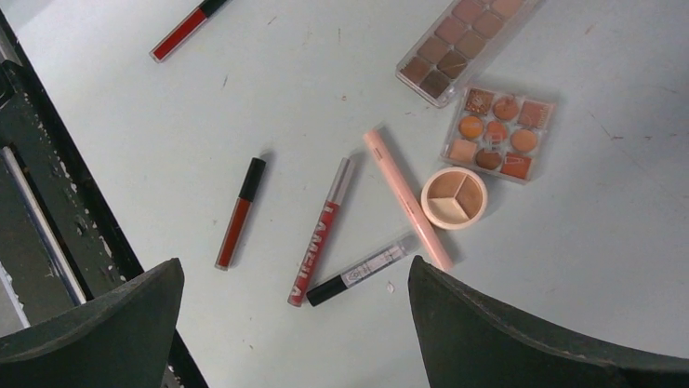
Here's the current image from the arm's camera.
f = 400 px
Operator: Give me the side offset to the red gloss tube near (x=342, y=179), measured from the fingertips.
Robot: right 4.0 centimeters
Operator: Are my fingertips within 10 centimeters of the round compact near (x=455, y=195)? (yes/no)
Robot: no
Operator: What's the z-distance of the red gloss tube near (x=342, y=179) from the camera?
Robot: 34.0 centimeters
